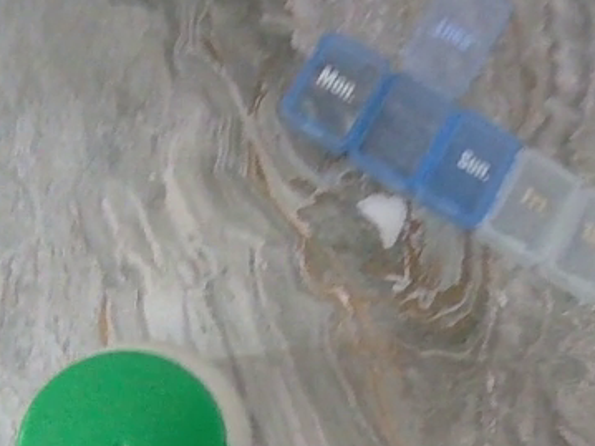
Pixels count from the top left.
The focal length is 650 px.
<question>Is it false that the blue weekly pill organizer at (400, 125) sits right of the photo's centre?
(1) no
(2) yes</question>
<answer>1</answer>
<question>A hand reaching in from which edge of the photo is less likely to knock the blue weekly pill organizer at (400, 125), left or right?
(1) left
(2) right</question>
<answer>1</answer>
